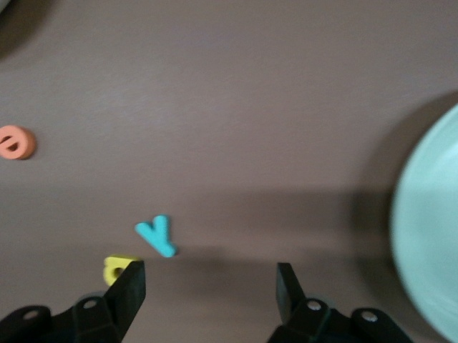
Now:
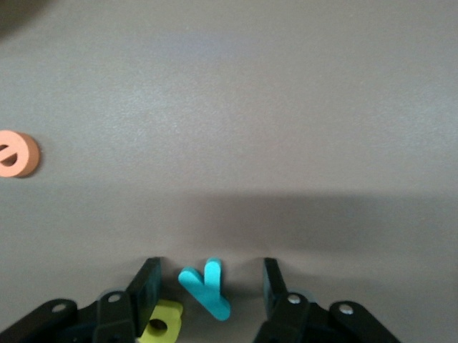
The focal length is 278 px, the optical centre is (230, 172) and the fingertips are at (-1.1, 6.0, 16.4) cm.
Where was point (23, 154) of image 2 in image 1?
[22, 143]
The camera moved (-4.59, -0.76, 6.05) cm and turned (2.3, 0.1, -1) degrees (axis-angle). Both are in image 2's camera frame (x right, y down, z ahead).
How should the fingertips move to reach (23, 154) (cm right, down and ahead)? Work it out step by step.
Match in image 1: (22, 143)
Lens distortion: small
Corrected for the turn = (22, 143) rotated by (-2.3, -0.1, 1) degrees = (22, 151)
Disparity in y = 151 - 154 = -3 px, too small to triangulate
Estimated depth ≈ 15.2 cm
Right of the camera ≈ -11.5 cm
Down from the camera ≈ -1.0 cm
From the fingertips = (right, down, depth) - fingertips = (-11.5, -1.0, 15.2) - (-1.1, 6.0, 16.4) = (-10.4, -7.0, -1.2) cm
Would the fingertips close on that exact spot? no
